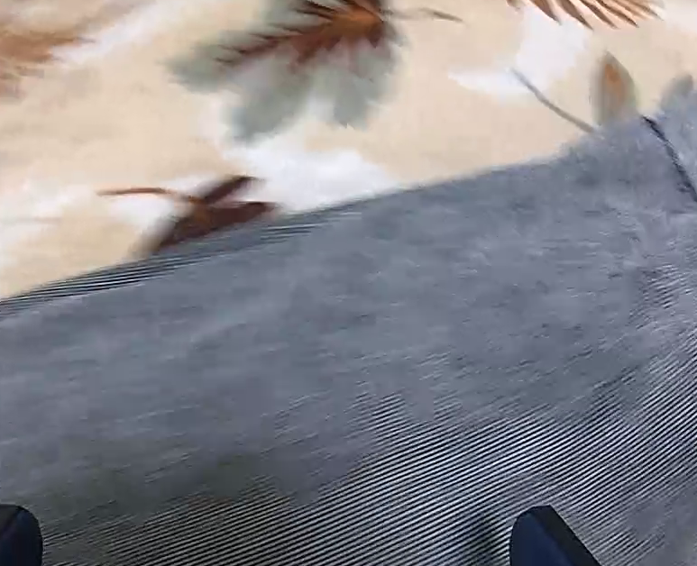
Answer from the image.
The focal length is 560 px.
Operator: ok so the cream blanket seen at <114, 40> and the spot at <682, 275>, which one is further away from the camera in this shot
Robot: cream blanket seen at <114, 40>
Operator: ok so the pants seen at <276, 418> and the spot at <60, 124>, which one is further away from the camera in this shot
Robot: spot at <60, 124>
Operator: ok so the spot at <79, 55> and the spot at <221, 517>, which one is further away from the camera in this shot
Robot: spot at <79, 55>
Operator: ok so the spot at <243, 83> and the spot at <79, 222>, which one is further away from the camera in this shot
Robot: spot at <243, 83>
Operator: How much distance separates the camera from the spot at <63, 514> (cm)? Leave out the unit.
Robot: 13
Operator: Can you measure the cream blanket seen at <114, 40> to the spot at <221, 517> (cm)? Leave out the unit.
Robot: 28
